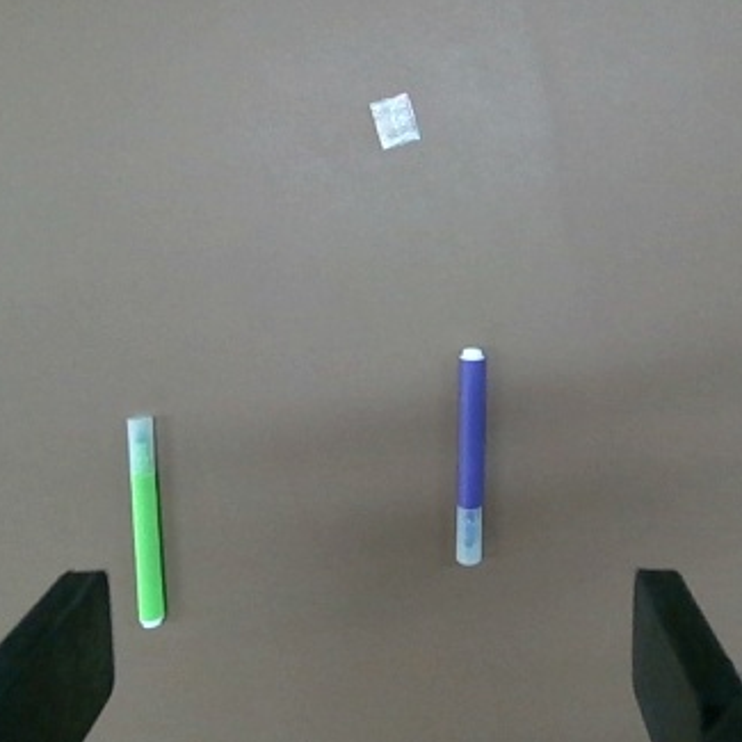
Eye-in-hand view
sideways offset the purple pen near (x=471, y=366) vs gripper
(1) 4 cm right
(2) 4 cm left
1
Which way is the green pen near (x=140, y=428) from the gripper, left or right?
(1) right
(2) left
2
How much approach distance remains between the fingertips and the green pen near (x=140, y=428)?
(1) 19 cm
(2) 38 cm
(3) 79 cm
2
In the wrist cam, what up/down offset separates the end effector's pointing axis from the small pale scrap near (x=393, y=115)?
(1) 11 cm up
(2) 11 cm down
1
How far must the jaws travel forward to reach the level of the small pale scrap near (x=393, y=115)?
(1) 39 cm
(2) 22 cm
1
I need the approach-axis distance from the fingertips to the purple pen near (x=471, y=366).
(1) 245 cm
(2) 37 cm
(3) 70 cm
(4) 131 cm
2
